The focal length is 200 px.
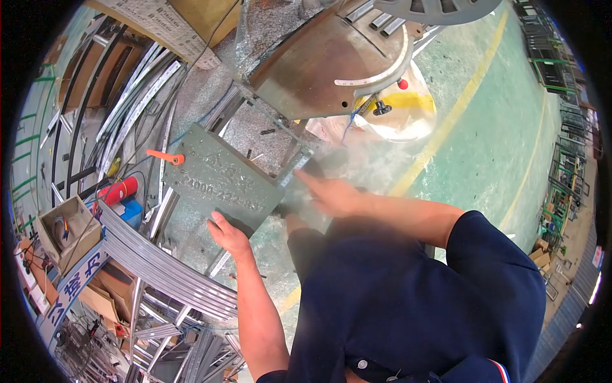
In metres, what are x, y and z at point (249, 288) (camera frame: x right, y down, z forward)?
(-0.130, 0.191, 0.383)

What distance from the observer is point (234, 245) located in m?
0.415

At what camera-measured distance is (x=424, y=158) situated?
1.302 m

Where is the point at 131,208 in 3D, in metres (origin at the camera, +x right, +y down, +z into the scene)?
(-1.413, 0.062, 1.067)

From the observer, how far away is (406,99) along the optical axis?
748 mm

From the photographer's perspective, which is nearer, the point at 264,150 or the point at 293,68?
the point at 293,68

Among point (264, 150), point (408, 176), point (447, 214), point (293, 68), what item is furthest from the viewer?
point (408, 176)

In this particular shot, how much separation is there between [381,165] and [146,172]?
65.91 inches

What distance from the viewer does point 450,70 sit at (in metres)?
1.030

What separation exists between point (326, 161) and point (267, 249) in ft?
2.426

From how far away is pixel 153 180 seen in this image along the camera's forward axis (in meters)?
1.053

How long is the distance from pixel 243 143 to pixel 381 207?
970 millimetres

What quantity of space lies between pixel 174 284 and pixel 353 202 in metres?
0.624

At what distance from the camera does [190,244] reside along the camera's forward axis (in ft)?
4.142

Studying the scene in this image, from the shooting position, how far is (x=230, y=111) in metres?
0.422

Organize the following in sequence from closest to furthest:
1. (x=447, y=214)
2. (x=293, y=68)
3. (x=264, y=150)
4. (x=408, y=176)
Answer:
(x=447, y=214)
(x=293, y=68)
(x=264, y=150)
(x=408, y=176)

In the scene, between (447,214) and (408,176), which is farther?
(408,176)

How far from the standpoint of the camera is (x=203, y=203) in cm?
41.8

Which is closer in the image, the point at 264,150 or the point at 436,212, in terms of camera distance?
the point at 436,212

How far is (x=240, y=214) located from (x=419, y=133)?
0.726 metres

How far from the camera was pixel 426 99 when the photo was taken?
2.032 ft

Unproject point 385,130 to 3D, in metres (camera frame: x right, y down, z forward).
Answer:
(0.264, -0.243, 0.617)

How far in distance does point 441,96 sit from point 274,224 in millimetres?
1625
